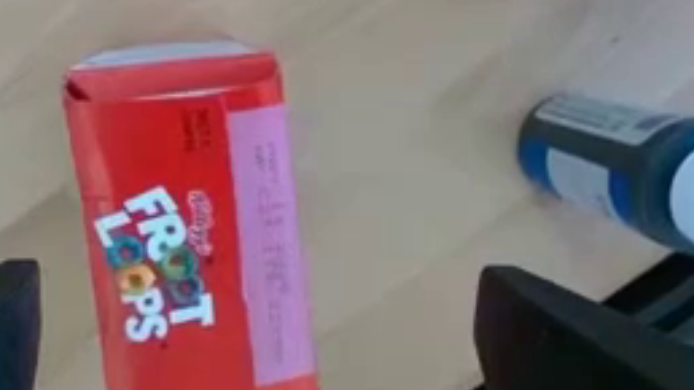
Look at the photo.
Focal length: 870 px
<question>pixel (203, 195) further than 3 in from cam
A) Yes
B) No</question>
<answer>A</answer>
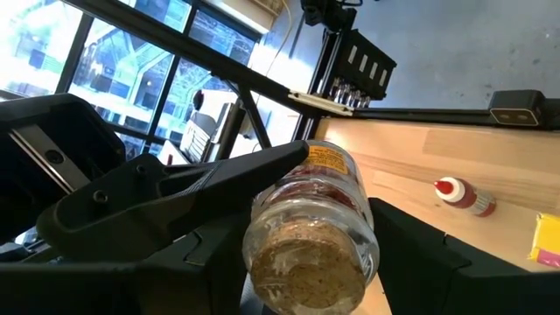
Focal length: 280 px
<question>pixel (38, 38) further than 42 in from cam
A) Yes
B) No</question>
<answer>A</answer>
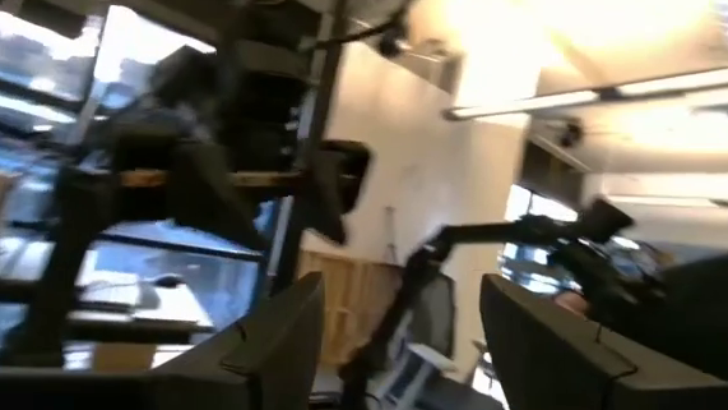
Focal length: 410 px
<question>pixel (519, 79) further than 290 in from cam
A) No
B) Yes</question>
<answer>A</answer>
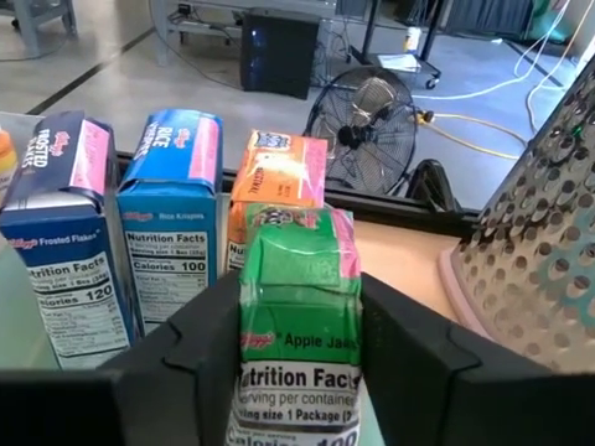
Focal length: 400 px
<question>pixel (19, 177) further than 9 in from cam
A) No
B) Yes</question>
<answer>A</answer>
